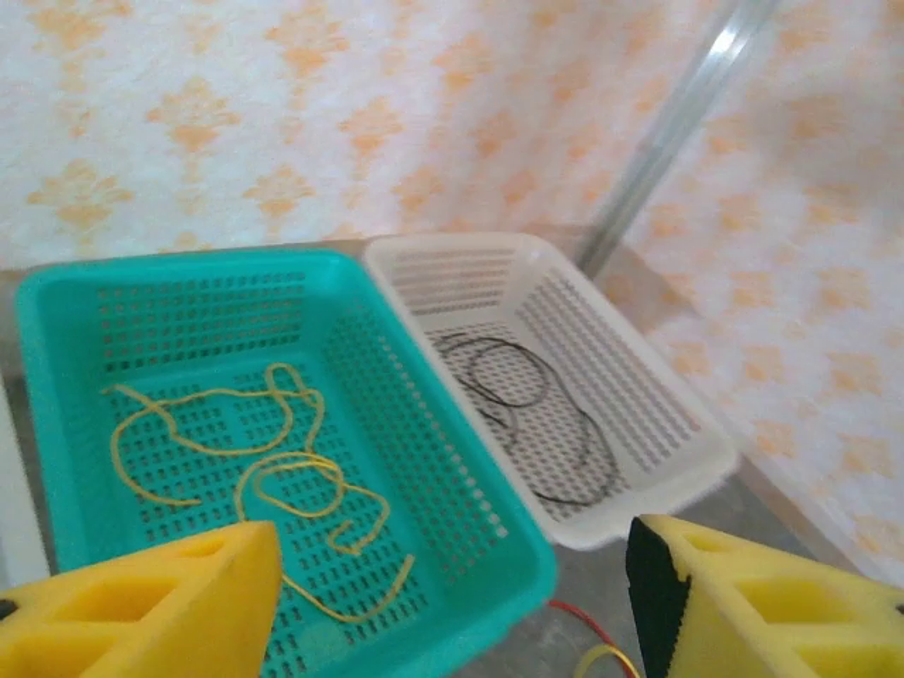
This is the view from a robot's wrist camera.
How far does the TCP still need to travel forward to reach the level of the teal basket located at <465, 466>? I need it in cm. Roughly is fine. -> It's 26 centimetres.
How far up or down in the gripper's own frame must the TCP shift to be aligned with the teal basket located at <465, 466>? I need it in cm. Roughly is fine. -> It's 19 centimetres down in the gripper's frame.
